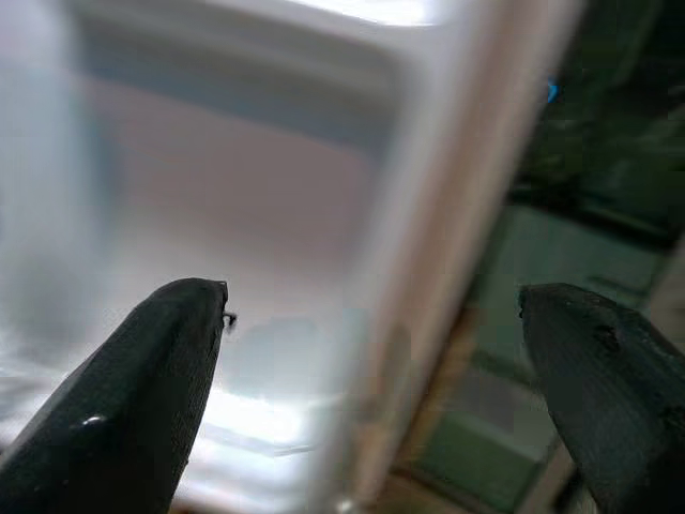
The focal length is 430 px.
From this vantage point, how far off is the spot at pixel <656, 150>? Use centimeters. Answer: 89.6 centimeters.
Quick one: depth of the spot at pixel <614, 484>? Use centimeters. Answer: 7.0 centimeters.
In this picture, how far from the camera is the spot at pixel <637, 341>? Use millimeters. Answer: 69 millimeters.
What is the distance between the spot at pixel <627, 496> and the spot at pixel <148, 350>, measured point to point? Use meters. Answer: 0.078 meters.
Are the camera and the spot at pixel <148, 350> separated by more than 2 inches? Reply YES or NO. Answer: YES.
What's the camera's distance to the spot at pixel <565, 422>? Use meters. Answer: 0.083 meters.
